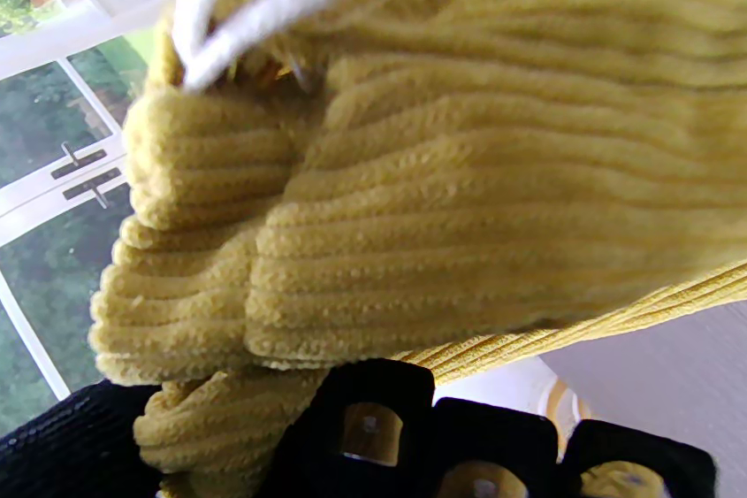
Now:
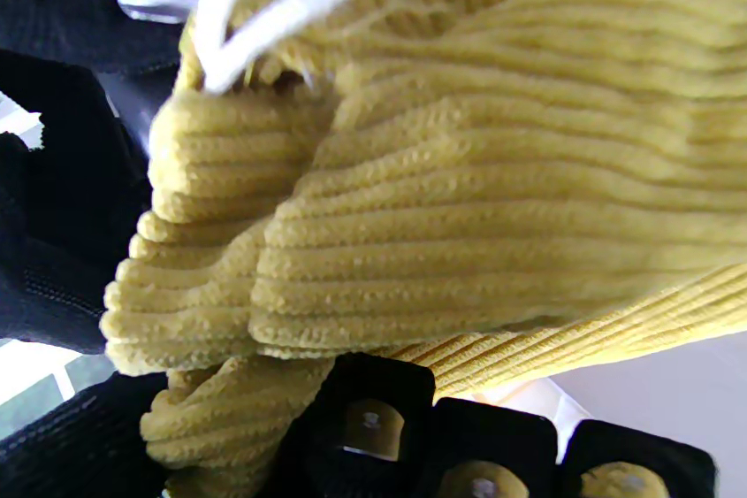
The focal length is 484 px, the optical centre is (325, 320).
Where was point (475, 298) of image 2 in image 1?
moved
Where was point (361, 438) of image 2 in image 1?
on the gripper
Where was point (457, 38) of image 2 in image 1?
moved
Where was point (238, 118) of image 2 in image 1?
moved
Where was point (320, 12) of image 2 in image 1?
moved
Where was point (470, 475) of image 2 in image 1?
on the gripper
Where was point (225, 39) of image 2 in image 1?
moved
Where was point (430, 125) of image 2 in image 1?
moved
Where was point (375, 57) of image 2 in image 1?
moved
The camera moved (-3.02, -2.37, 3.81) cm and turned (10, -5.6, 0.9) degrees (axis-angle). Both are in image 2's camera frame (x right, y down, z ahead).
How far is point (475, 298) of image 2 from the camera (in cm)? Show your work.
Match in image 1: it moved, so can't triangulate
Depth ≈ 8.2 cm
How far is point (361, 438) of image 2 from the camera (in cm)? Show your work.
Match in image 1: it moves with the camera, so can't triangulate
Depth ≈ 9.5 cm
